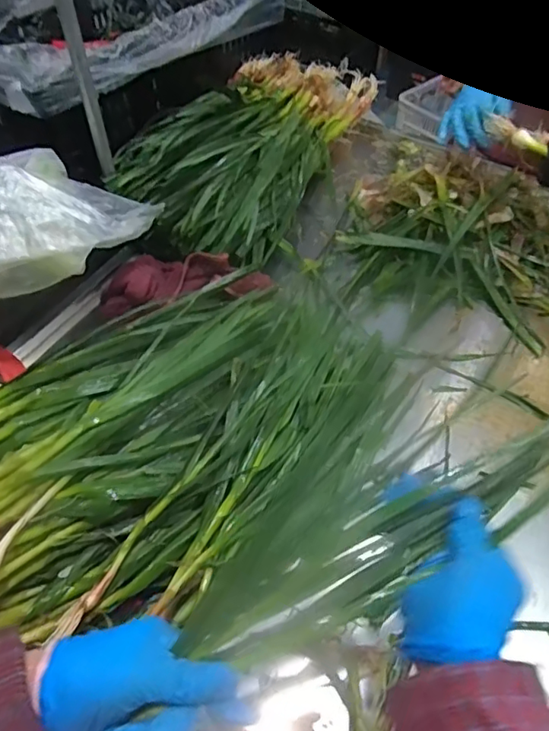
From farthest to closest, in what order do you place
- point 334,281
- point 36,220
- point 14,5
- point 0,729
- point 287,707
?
point 14,5, point 334,281, point 36,220, point 287,707, point 0,729

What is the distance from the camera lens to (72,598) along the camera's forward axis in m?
0.519

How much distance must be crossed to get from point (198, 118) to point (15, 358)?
48.5 centimetres

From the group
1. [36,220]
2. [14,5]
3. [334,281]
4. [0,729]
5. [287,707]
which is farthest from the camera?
[14,5]

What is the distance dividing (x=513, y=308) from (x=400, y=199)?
25.6 cm

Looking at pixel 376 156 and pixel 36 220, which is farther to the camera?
pixel 376 156

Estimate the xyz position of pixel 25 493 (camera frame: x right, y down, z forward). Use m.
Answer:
(-0.239, 0.123, 0.530)

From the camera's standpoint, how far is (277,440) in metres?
0.626

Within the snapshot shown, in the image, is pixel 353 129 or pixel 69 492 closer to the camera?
pixel 69 492

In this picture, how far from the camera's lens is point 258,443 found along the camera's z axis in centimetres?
61.6

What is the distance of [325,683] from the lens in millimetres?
528

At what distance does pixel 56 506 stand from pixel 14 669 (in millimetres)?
211

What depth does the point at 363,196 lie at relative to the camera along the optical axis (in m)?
0.984

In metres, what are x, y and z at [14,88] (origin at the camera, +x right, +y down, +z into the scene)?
(-0.360, -0.384, 0.766)

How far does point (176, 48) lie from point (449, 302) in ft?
1.966

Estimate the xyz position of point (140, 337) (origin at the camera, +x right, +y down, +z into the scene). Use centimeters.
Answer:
(-17.0, -3.5, 69.9)

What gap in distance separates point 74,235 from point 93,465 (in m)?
0.281

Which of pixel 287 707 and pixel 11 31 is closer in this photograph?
pixel 287 707

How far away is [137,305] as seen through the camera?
74.7 cm

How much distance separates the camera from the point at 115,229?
70.6cm

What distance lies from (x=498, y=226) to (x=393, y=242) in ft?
0.542

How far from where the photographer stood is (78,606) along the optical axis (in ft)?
1.661

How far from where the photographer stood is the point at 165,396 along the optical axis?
0.614m
